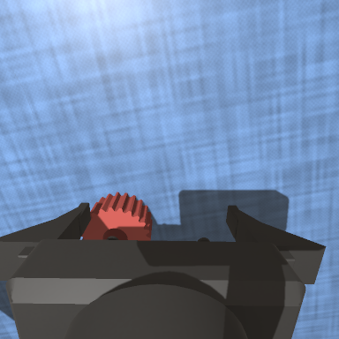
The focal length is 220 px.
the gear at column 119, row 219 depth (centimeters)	13
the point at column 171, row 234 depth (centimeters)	16
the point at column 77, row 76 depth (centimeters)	13
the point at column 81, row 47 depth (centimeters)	12
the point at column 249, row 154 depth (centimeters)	15
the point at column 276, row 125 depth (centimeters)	14
